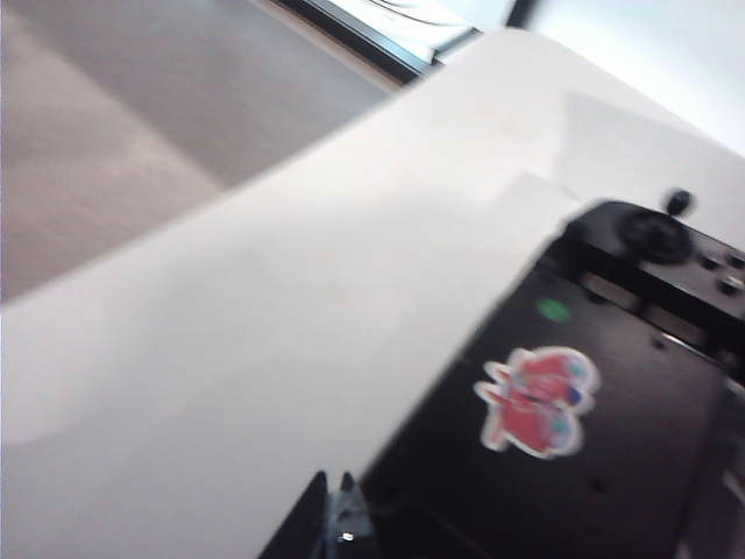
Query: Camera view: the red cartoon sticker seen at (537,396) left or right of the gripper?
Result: right
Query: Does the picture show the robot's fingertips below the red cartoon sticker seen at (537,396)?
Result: Yep.
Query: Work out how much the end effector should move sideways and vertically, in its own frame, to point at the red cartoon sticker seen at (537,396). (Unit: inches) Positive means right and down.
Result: (2.4, 1.6)
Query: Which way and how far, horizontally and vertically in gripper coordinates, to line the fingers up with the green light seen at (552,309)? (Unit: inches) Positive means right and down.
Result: (2.9, 1.1)
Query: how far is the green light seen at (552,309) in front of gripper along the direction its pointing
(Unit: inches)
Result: 4.3
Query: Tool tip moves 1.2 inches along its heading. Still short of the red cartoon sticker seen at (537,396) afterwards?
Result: Yep.
